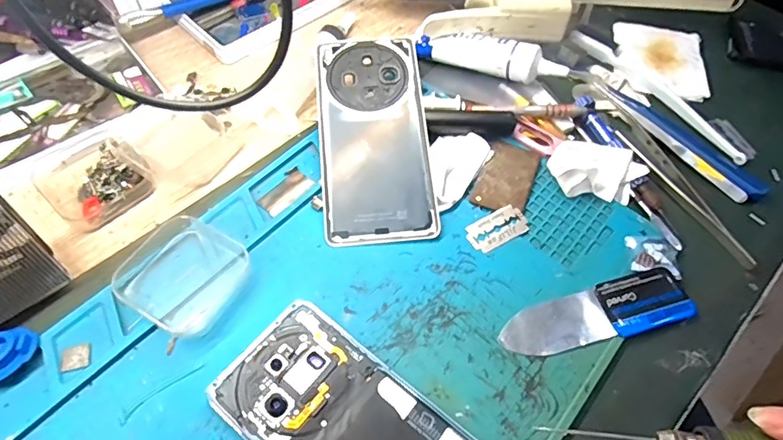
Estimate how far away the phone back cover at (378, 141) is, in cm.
35.6
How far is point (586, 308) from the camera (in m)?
0.304
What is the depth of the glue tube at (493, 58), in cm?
40.9
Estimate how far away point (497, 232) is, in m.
0.335
